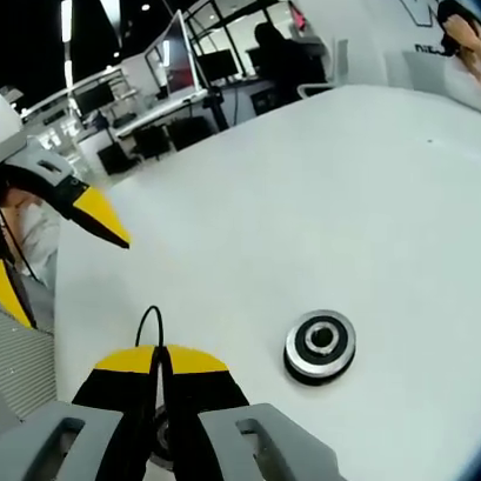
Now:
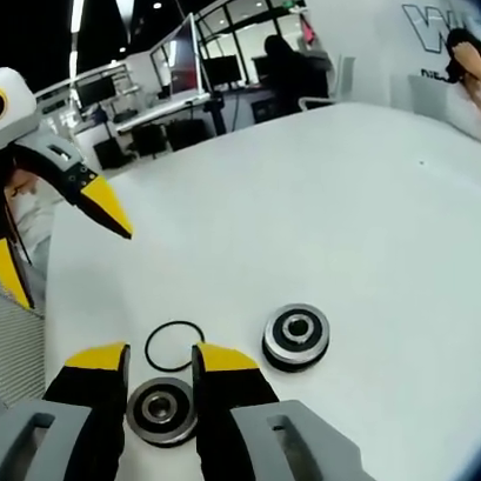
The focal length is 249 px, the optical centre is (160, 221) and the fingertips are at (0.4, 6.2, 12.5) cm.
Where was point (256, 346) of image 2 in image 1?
[277, 359]
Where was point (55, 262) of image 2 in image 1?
[62, 276]
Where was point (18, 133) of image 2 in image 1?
[6, 153]
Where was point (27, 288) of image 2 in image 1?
[28, 309]
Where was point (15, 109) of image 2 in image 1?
[0, 130]
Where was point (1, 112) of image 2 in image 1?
out of view
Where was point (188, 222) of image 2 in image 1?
[195, 225]
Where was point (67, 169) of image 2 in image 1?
[58, 184]
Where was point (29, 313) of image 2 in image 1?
[39, 329]
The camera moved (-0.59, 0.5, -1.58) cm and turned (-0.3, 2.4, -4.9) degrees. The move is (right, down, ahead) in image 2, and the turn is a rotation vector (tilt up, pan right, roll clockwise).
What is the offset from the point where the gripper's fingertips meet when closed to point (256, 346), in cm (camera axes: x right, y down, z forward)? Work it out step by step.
Same point in image 1: (277, 359)
Lens distortion: too large to triangulate
Depth ≈ 13.9 cm
Right of the camera ≈ 6.3 cm
Down from the camera ≈ 8.2 cm
Offset = (right, down, depth) − fingertips = (6.3, 8.2, 13.9) − (0.4, 6.2, 12.5) = (5.9, 2.0, 1.4) cm
Would closing now pinch that exact spot? no
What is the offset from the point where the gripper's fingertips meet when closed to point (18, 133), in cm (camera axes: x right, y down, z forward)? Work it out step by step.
Same point in image 1: (6, 153)
Lens distortion: too large to triangulate
Depth ≈ 17.5 cm
Right of the camera ≈ -12.0 cm
Down from the camera ≈ -7.4 cm
Offset = (right, down, depth) − fingertips = (-12.0, -7.4, 17.5) − (0.4, 6.2, 12.5) = (-12.4, -13.6, 5.0) cm
Would closing now pinch that exact spot? no
